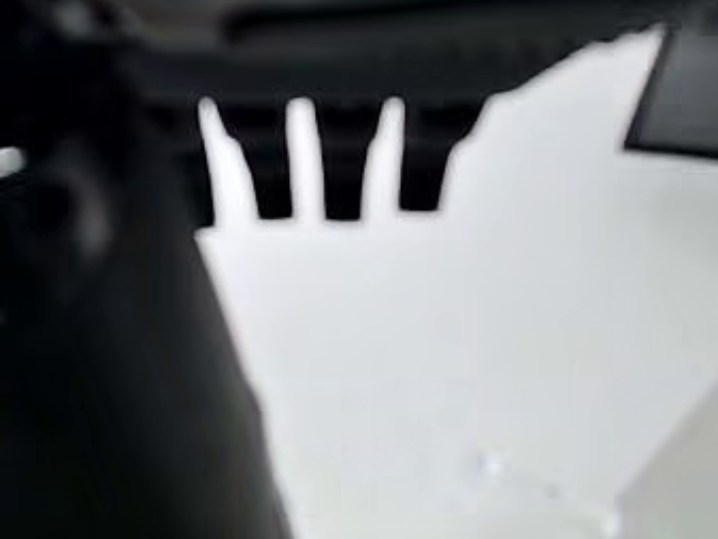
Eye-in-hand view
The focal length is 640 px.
The spot at <433, 433> or the spot at <50, 410>: which one is farther away from the camera? Reply in plain English.
Answer:
Looks like the spot at <433, 433>.
Can you measure the spot at <197, 290> to the spot at <433, 433>? Reply in plain English.
Answer:
Roughly 98.1 centimeters in a straight line.
Is the spot at <271, 124> farther from the camera than the spot at <254, 503>?
Answer:
yes
